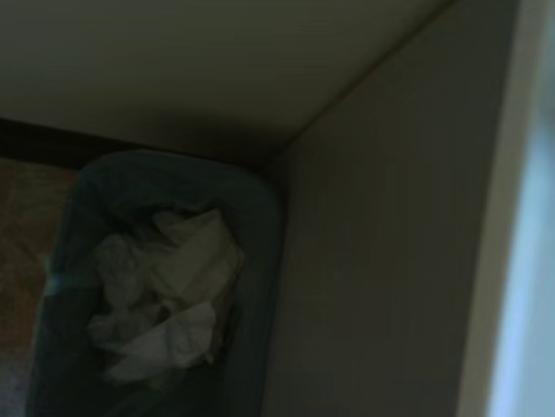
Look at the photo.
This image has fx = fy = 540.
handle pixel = no handle in view
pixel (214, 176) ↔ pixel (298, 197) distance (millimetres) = 110
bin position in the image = (265, 227)
